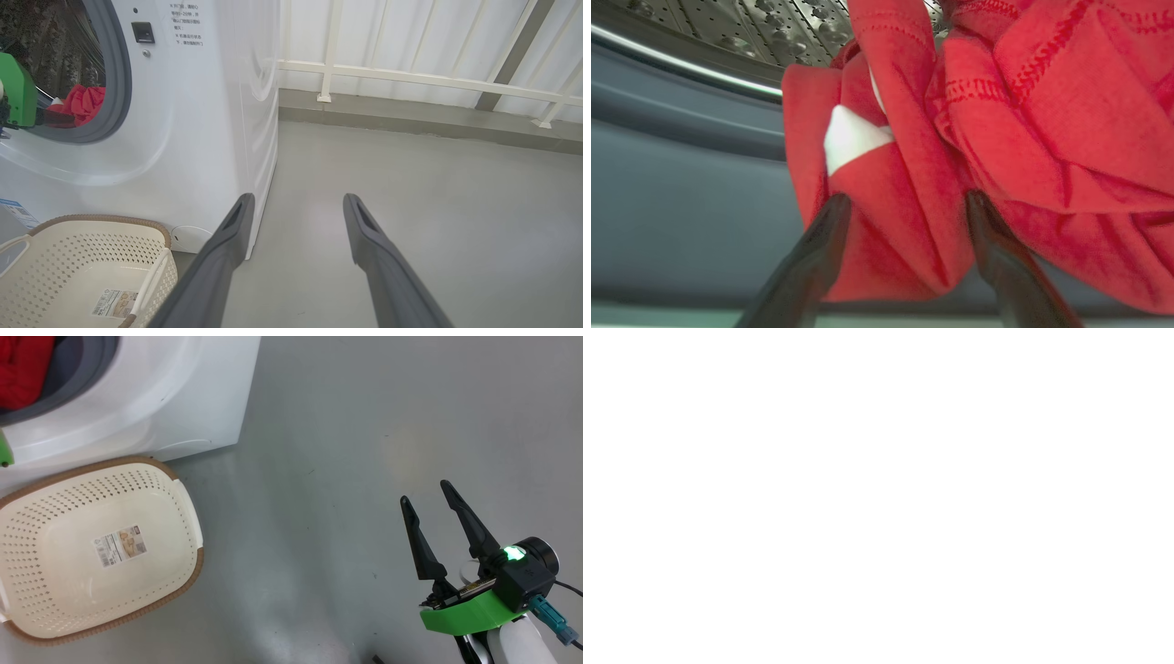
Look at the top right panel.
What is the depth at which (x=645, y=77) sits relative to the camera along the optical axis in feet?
0.39

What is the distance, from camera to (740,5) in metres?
0.26

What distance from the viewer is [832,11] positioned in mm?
284

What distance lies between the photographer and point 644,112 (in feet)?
0.39

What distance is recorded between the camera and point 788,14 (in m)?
0.27
